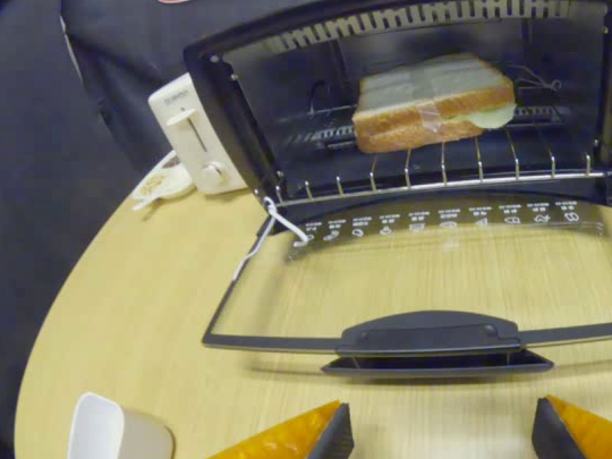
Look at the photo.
Between the spot at 501,98 and the spot at 240,249, the nearer to the camera turns out to be the spot at 501,98.
Looking through the camera, the spot at 469,156 is about 24.9cm away.
The direct distance between the spot at 316,226 and the spot at 469,156 works out to 14.0cm.
Of the spot at 451,348 and the spot at 257,390, the camera is farther from the spot at 257,390.
Checking the spot at 316,226 against the spot at 241,116, the farther from the camera turns out to be the spot at 316,226.
The Euclidean distance from the spot at 241,116 to the spot at 501,98 measures 18.7cm.
